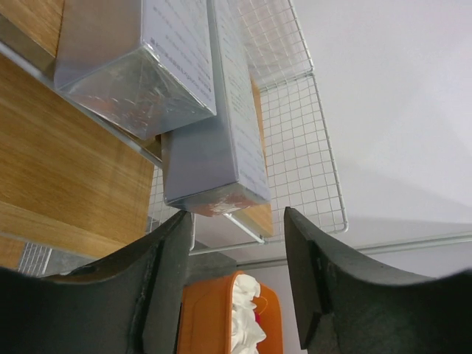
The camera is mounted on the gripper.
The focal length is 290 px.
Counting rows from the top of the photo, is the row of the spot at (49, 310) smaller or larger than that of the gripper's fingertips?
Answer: The row number is larger for the spot at (49, 310).
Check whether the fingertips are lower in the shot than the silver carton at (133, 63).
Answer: Yes.
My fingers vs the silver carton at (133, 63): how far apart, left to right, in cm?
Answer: My estimate is 3.0 cm to the left.
